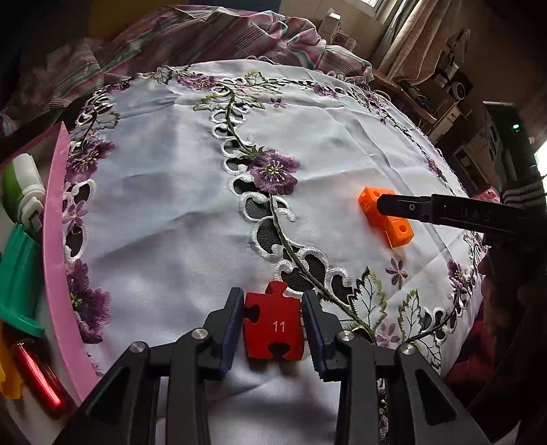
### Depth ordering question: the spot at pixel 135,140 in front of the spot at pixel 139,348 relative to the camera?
no

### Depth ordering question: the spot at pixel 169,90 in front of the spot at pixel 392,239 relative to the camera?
no

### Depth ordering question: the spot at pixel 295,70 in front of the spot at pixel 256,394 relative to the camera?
no

